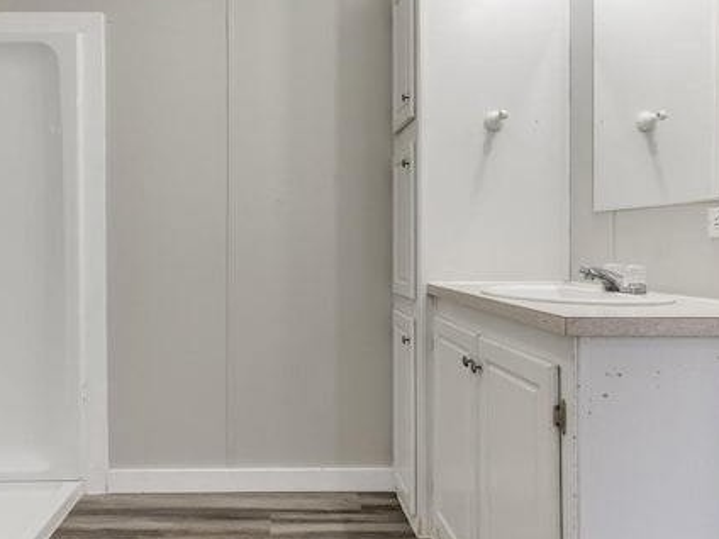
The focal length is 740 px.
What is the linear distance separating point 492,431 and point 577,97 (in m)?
1.16

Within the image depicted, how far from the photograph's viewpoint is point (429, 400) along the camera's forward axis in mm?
2429

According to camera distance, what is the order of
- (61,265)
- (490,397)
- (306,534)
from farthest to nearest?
(61,265) → (306,534) → (490,397)

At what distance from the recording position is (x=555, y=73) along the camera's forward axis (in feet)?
7.86

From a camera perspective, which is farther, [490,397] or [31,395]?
[31,395]

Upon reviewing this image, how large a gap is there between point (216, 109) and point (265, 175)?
320 mm

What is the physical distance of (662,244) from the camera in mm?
1861

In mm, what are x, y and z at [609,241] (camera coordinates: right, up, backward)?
(725, 83, -2149)

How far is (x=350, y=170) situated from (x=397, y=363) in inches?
30.1

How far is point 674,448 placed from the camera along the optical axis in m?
1.29

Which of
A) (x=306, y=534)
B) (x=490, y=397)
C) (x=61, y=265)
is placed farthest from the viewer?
(x=61, y=265)

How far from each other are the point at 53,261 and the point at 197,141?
0.78 m

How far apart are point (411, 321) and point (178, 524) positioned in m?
1.06

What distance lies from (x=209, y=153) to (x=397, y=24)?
87 cm

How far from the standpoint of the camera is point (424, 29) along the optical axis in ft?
7.75

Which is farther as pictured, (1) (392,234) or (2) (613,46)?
(1) (392,234)

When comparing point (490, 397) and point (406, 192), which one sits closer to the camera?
point (490, 397)

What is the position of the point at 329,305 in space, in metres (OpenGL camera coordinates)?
(-0.12, -0.14, -2.90)

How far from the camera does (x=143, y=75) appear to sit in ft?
9.32

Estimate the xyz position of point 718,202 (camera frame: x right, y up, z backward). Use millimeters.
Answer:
(786, 148, -1620)

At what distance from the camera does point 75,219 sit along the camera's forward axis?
2836mm

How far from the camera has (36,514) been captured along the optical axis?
104 inches

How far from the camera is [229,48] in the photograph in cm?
284
